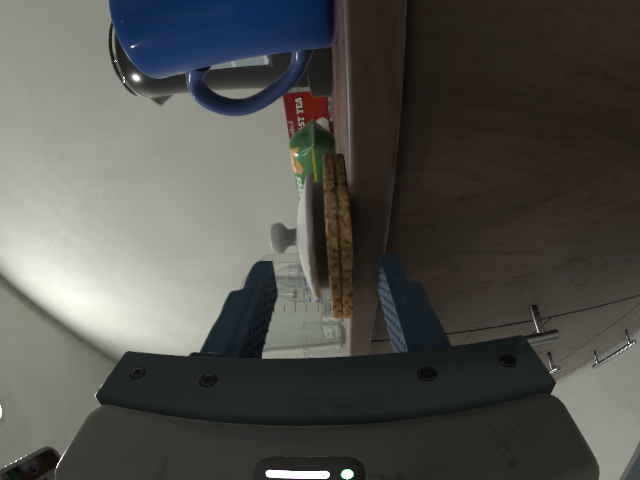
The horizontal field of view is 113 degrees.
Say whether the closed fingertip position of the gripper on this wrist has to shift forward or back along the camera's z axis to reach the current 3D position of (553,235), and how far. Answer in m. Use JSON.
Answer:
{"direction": "forward", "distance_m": 0.035}

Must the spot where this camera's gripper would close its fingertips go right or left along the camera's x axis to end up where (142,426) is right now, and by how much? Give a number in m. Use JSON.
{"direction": "left", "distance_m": 0.041}

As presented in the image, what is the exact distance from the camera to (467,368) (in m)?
0.065

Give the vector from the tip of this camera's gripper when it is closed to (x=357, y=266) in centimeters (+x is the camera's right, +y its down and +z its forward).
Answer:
(2.0, -0.1, 3.7)

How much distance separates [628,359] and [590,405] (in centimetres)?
24.8

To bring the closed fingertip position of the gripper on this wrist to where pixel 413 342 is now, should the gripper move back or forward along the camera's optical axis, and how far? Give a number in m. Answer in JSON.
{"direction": "back", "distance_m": 0.068}

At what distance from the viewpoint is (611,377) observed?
63.4 cm

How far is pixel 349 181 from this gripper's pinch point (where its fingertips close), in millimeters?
49

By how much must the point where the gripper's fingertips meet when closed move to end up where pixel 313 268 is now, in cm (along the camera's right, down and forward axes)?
(-0.7, -0.3, 0.1)

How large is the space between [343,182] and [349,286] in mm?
50

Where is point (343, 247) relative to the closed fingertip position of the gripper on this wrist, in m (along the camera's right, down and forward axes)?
(0.007, -0.014, -0.015)

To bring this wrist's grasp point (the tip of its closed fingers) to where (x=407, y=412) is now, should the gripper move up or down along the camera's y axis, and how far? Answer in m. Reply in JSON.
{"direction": "down", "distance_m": 0.017}

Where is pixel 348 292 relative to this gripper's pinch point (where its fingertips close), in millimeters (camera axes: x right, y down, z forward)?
(11, 8, -7)

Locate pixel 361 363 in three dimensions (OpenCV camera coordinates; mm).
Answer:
(10, 29, 71)

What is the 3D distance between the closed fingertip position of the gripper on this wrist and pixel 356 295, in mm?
75

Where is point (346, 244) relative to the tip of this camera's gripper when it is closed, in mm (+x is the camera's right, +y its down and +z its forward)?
(9, -16, -15)

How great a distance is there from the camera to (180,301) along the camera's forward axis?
1307 millimetres

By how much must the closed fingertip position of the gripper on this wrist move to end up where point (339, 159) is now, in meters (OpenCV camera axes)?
(0.007, -0.060, 0.005)

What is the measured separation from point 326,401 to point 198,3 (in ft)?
0.462

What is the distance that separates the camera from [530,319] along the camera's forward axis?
0.328m
